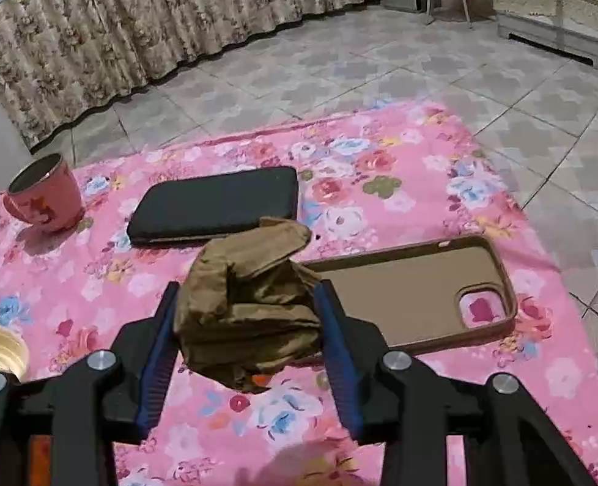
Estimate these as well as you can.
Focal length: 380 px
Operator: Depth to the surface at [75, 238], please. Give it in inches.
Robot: ~14in
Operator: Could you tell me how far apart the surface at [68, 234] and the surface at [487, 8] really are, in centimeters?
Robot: ~259cm
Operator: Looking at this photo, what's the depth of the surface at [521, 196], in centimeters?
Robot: ~89cm
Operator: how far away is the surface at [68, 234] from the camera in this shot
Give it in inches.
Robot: ~14in
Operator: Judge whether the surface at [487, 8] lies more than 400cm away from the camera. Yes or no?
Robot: no
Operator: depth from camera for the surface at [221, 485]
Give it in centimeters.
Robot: ~17cm
